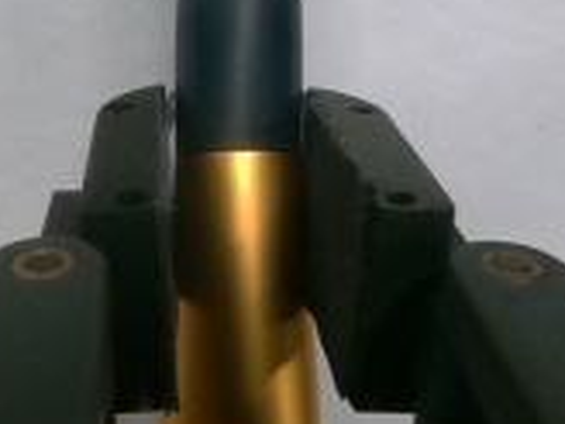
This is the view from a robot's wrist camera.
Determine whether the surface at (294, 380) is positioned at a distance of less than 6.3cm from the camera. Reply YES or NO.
NO
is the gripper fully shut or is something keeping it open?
it's partly open, with a cylindrical object between its jaws.
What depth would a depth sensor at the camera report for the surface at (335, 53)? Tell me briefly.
13.6cm, roughly.
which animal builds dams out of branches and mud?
a beaver
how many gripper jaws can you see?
two
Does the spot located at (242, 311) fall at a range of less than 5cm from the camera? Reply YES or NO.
NO
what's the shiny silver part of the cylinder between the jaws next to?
the shiny part is gold, not silver, and it's next to a dark section
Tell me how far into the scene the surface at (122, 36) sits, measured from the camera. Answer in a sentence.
The camera is 12.7cm from the surface at (122, 36).
